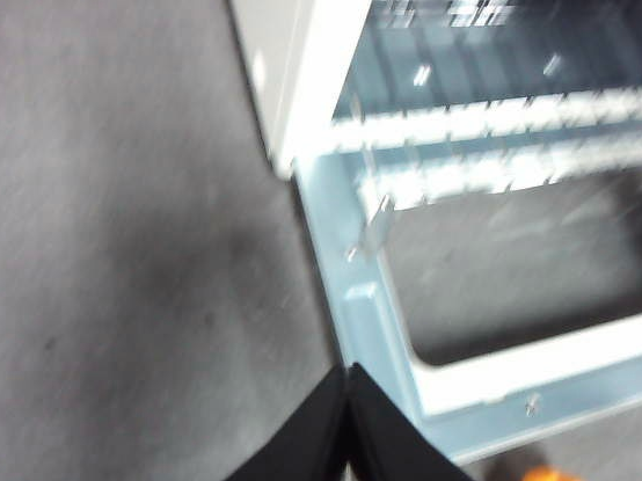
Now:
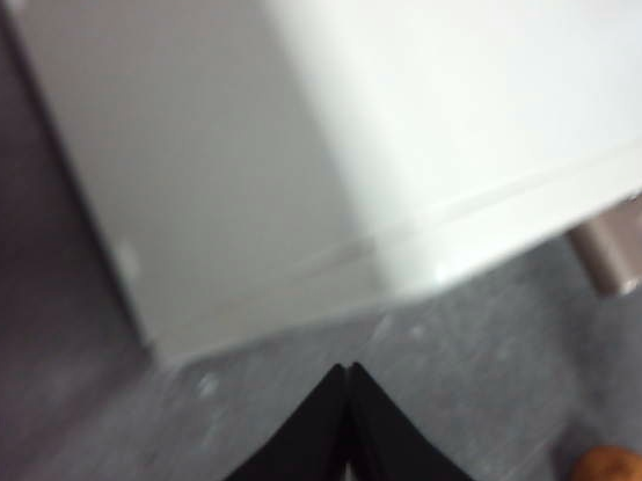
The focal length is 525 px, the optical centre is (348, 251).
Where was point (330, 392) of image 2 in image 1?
on the gripper
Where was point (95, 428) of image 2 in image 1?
[239, 232]
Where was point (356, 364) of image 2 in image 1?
on the gripper
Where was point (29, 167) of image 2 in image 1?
[219, 51]
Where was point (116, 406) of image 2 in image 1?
[257, 221]
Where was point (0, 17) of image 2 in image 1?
out of view
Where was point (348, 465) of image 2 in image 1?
on the gripper
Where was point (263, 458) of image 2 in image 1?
on the gripper
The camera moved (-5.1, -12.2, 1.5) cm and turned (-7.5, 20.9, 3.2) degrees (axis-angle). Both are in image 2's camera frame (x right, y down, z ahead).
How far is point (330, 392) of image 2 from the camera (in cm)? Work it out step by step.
Same point in image 1: it moves with the camera, so can't triangulate
Estimated depth ≈ 10.5 cm
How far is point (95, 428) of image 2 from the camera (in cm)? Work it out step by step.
Same point in image 1: (239, 232)
Lens distortion: small
Corrected for the turn = (239, 232) rotated by (7.5, -20.9, -3.2) degrees = (5, 166)
Shift in y = 166 − 428 = -262 px
Pixels from centre = 166 − 251 = -85 px
Depth = (focal length × move down − pixels from centre × move ahead) ÷ shift = (525 × (-12.2) − (-85) × 1.5) ÷ (-262) = (-6405 − (-127.5)) ÷ (-262) = -6277.5 ÷ (-262) = 24.0 cm
